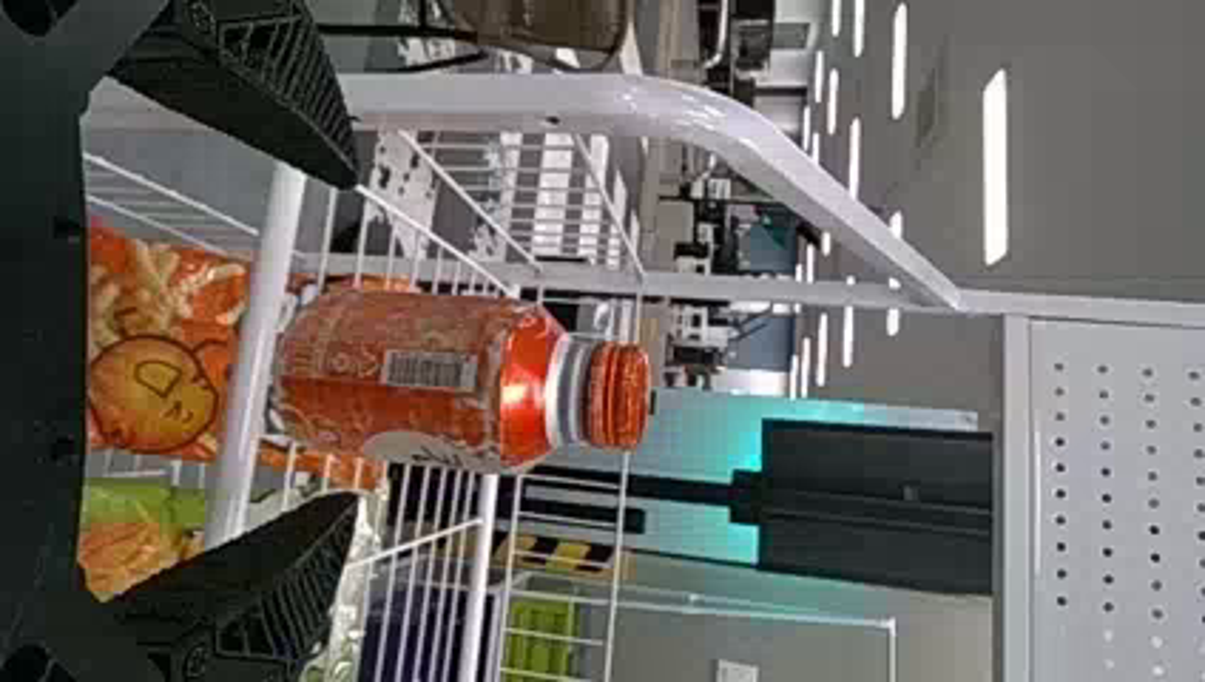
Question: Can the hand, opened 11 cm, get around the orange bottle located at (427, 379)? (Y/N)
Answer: Y

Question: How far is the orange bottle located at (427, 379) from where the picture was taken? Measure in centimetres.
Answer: The orange bottle located at (427, 379) sits about 20.2 cm away.

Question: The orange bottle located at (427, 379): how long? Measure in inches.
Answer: It measures roughly 5.1 in.

